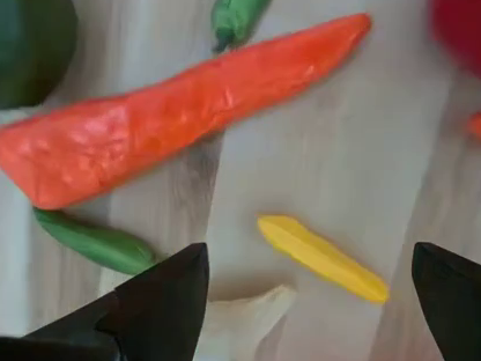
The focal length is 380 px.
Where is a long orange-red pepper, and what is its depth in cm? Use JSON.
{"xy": [180, 107], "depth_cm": 13.4}
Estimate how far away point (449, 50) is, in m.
0.130
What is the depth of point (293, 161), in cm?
16.1
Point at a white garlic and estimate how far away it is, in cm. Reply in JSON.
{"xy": [238, 321], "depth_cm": 15.9}
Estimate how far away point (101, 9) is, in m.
0.149
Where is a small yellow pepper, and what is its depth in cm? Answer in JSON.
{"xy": [320, 259], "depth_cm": 15.8}
